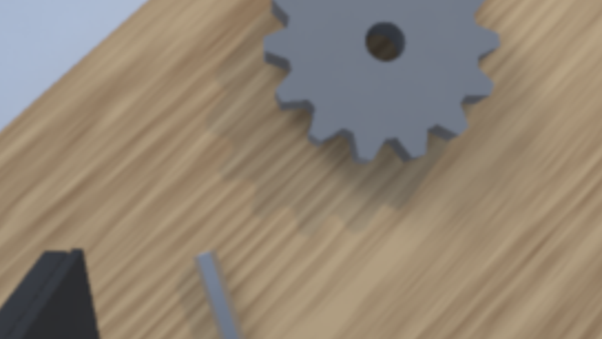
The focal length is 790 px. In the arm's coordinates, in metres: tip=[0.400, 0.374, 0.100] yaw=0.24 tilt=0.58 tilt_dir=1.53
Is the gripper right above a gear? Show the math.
Gear: at (397, 14)
Where the gripper would land: (367, 282)
Error right in the picture ~ 0.004 m
Error up in the picture ~ 0.049 m
Picture right, in the arm's axes = (cos(yaw), sin(yaw)) = (cos(0.24), sin(0.24)) = (0.971, 0.238)
Picture up, in the arm's axes = (-sin(yaw), cos(yaw)) = (-0.238, 0.971)
Move = error right * picture right + error up * picture up = 0.004 * (0.971, 0.238) + 0.049 * (-0.238, 0.971) = (-0.008, 0.049) m
Goal = tip + move = (0.400, 0.374) + (-0.008, 0.049) = (0.392, 0.423) m
Distance to move = sqrt((-0.008)**2 + 0.049**2) = 0.050 m
Lined up (within 0.02 m)? 0.050 >= 0.02, so no
